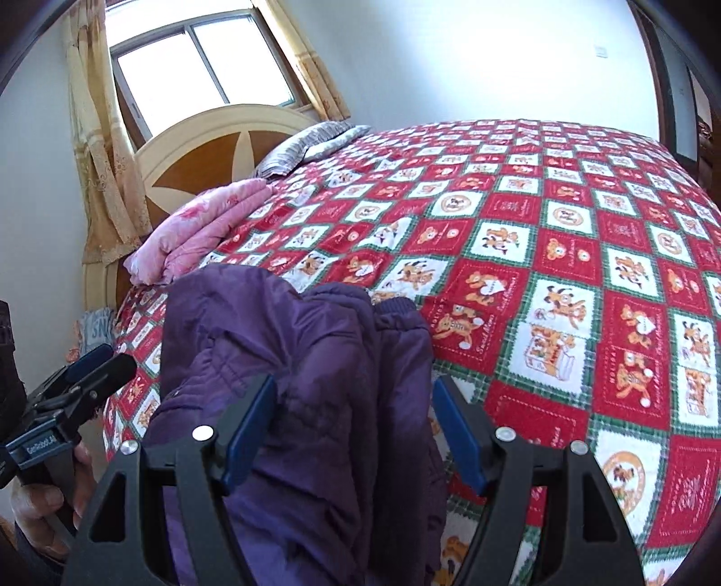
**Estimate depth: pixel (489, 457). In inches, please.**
2.4 inches.

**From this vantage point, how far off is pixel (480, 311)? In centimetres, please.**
25.7 centimetres.

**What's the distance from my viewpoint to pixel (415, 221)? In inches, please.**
16.3 inches.

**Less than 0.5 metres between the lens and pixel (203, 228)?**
No.

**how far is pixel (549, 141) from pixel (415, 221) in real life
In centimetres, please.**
58.8 centimetres.

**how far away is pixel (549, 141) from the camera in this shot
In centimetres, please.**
53.0 centimetres.

